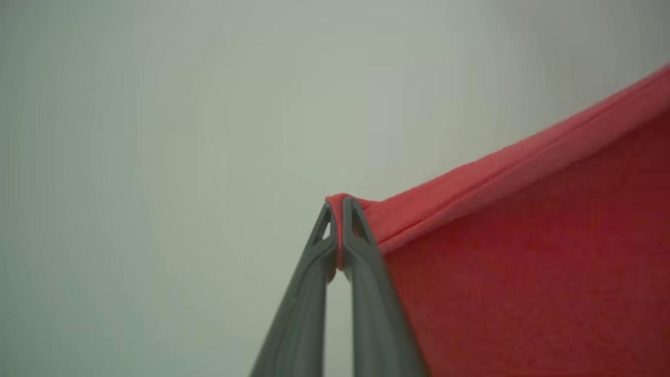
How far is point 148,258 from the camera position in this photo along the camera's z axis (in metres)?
0.379

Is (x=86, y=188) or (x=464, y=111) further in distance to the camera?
(x=464, y=111)

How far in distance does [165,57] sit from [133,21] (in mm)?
88

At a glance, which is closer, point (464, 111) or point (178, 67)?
point (178, 67)

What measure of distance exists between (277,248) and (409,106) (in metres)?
0.338

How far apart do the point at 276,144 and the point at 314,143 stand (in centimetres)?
6.3

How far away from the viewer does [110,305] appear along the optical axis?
37.4 cm

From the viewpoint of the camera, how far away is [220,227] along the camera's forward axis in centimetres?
39.5

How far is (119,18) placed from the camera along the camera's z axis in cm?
40.4

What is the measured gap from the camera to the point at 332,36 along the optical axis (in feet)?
1.470

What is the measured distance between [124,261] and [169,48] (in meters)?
0.356

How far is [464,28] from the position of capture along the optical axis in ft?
1.535

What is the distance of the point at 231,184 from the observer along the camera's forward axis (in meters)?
0.404

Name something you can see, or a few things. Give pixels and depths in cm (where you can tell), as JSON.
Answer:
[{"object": "plain pale wall", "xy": [156, 120], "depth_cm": 40.0}, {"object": "garment", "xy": [524, 251]}]

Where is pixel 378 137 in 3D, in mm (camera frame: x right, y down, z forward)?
(77, -109, 439)

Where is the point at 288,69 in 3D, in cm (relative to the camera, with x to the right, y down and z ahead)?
(-8.0, -22.6, 43.1)

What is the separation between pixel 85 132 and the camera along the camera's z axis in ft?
1.265
